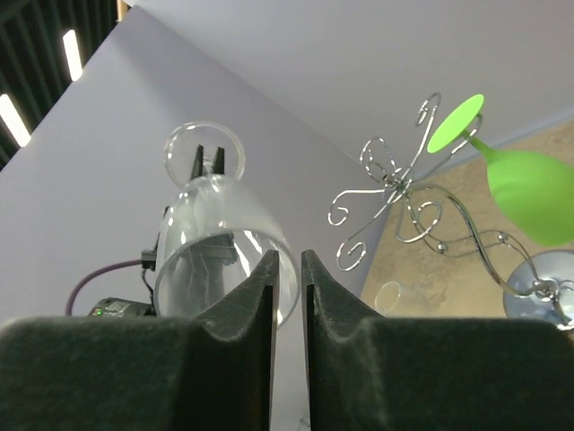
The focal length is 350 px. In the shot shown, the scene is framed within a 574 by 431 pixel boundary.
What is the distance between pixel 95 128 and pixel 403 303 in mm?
795

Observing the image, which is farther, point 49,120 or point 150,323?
point 49,120

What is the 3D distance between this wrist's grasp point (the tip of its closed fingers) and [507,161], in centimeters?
32.0

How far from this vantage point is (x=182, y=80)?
95.1 centimetres

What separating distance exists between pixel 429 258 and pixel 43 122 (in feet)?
3.107

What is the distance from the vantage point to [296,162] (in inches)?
41.09

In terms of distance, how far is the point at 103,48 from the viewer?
2.901 ft

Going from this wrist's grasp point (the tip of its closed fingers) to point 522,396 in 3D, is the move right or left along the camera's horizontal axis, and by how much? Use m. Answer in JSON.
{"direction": "right", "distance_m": 0.021}

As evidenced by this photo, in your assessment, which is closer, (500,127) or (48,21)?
(500,127)

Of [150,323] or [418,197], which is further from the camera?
[418,197]

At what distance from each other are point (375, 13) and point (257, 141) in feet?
1.475

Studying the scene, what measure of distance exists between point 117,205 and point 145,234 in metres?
0.096

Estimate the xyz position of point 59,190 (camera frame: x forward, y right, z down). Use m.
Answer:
(0.791, -0.530, -0.067)

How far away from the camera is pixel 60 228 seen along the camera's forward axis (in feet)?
2.555

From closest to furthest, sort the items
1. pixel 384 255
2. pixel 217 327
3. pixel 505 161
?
1. pixel 217 327
2. pixel 505 161
3. pixel 384 255

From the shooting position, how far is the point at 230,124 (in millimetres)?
983

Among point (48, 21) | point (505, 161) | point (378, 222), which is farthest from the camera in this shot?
point (48, 21)

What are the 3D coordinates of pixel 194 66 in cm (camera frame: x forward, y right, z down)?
(97.3, -27.5, -42.6)

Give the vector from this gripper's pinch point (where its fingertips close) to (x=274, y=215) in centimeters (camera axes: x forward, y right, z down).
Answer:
(83.5, -4.9, -2.8)

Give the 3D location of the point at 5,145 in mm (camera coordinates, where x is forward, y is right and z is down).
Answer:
(2691, -2223, -581)

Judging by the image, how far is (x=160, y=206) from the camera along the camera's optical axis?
870mm

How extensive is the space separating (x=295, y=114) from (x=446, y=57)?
1.524 ft

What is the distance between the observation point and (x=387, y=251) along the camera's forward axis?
982mm

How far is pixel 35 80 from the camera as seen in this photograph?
2511 mm

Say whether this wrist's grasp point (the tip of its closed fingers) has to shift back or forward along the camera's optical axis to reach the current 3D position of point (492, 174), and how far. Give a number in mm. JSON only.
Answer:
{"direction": "forward", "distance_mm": 223}

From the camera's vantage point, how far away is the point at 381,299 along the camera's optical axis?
59.7cm

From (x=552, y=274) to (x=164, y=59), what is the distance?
3.252 ft
